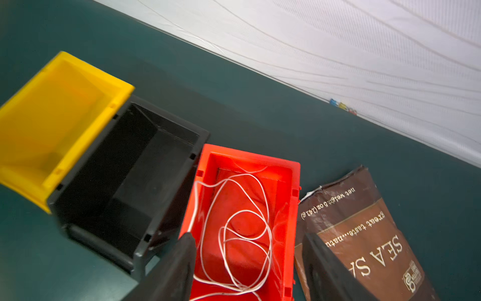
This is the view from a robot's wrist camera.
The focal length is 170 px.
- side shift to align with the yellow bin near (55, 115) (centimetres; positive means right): -28.1
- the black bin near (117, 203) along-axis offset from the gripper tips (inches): 5.0
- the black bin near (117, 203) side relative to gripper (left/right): left
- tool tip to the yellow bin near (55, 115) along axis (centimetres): 17.4
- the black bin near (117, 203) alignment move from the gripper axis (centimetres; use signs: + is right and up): (-19.5, -9.6)
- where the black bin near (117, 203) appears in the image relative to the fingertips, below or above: above
